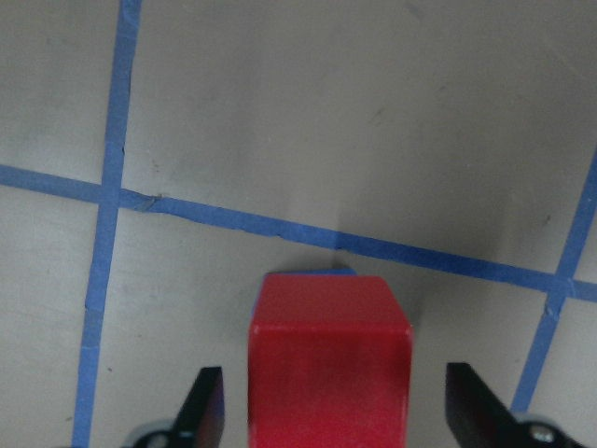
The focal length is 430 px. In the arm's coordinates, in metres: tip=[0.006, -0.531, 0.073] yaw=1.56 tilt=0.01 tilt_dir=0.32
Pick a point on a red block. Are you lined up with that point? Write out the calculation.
Red block: at (330, 336)
Spot straight below the gripper: (332, 380)
Offset right in the image ≈ -0.002 m
Offset up in the image ≈ 0.029 m
Image right, in the arm's axes = (cos(yaw), sin(yaw)) = (cos(1.56), sin(1.56)) = (0.011, 1.000)
Image up, in the arm's axes = (-sin(yaw), cos(yaw)) = (-1.000, 0.011)
Move = offset right × image right + offset up × image up = -0.002 × (0.011, 1.000) + 0.029 × (-1.000, 0.011) = (-0.029, -0.002) m
New position = tip + move = (0.006, -0.531) + (-0.029, -0.002) = (-0.023, -0.533) m
Length of the move = √((-0.029)² + (-0.002)²) = 0.029 m
Lined up (within 0.02 m)? 0.029 ≥ 0.02, so no
